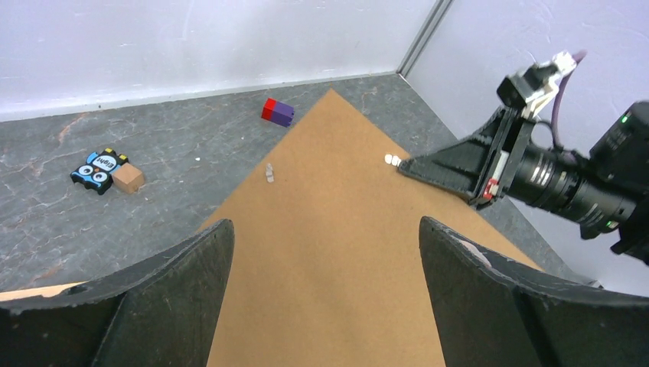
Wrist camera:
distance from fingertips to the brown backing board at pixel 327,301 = 22.1 cm.
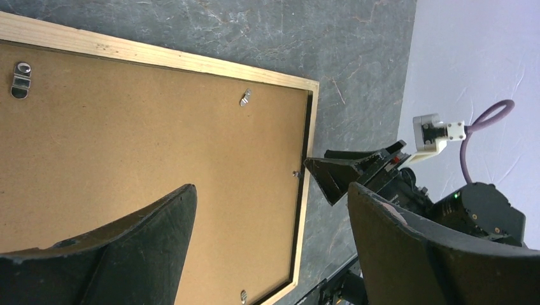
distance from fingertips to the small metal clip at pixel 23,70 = 17.5 cm.
